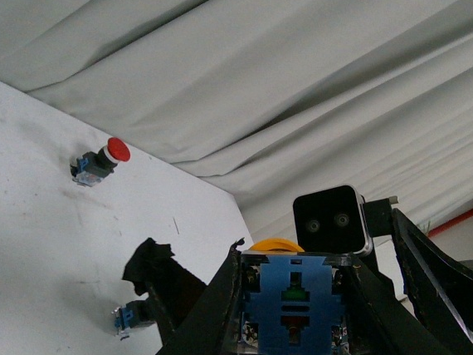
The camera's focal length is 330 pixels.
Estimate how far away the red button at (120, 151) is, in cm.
43.6
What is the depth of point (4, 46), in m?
0.374
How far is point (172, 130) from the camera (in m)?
0.624
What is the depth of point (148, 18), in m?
0.403
